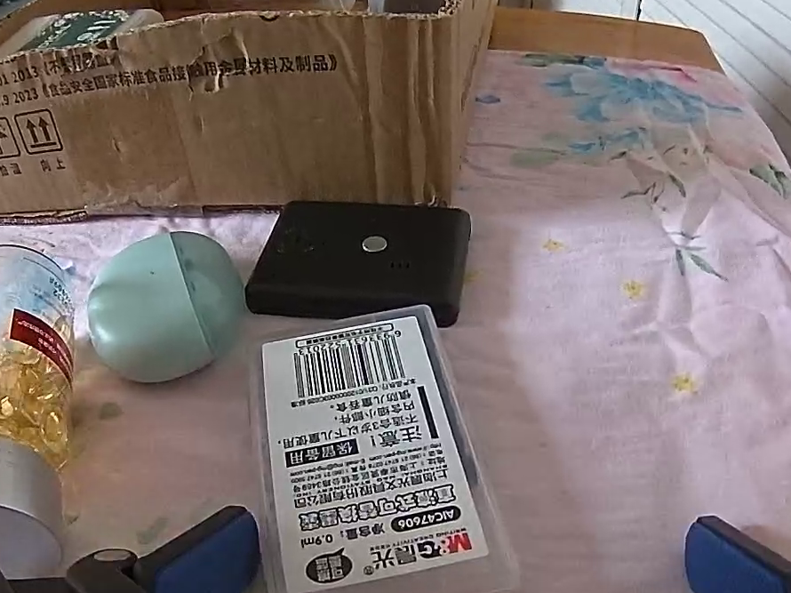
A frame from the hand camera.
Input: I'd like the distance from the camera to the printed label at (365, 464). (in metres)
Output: 0.164 m
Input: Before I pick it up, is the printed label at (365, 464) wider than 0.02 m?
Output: yes
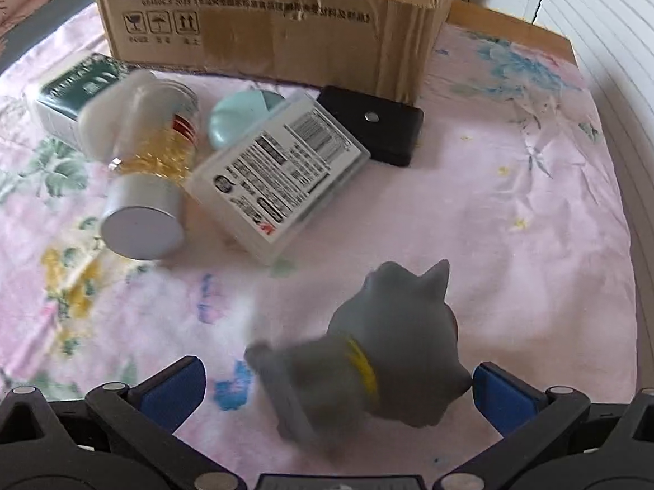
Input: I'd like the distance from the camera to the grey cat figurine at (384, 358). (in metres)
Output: 0.116 m
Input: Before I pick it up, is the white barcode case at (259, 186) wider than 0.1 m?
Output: no
